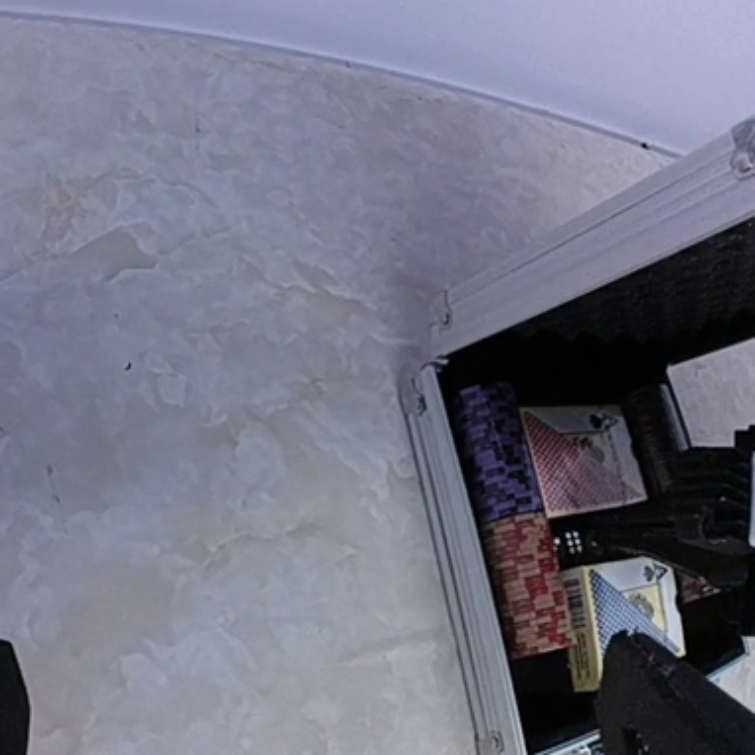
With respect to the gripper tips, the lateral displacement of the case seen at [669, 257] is 13.1 centimeters right.
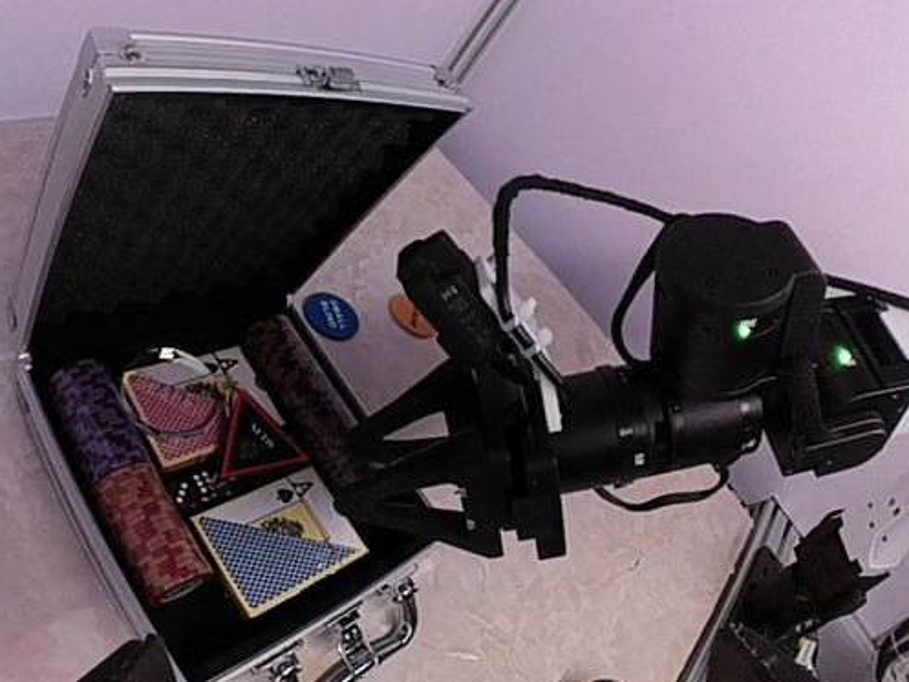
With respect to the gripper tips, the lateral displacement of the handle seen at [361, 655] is 4.0 centimeters left.
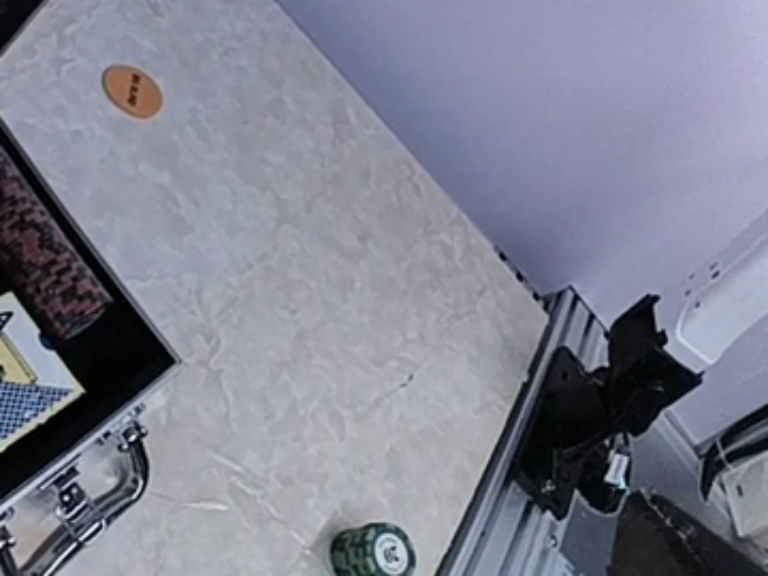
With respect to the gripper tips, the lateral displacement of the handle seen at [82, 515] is 10.0 centimeters left.
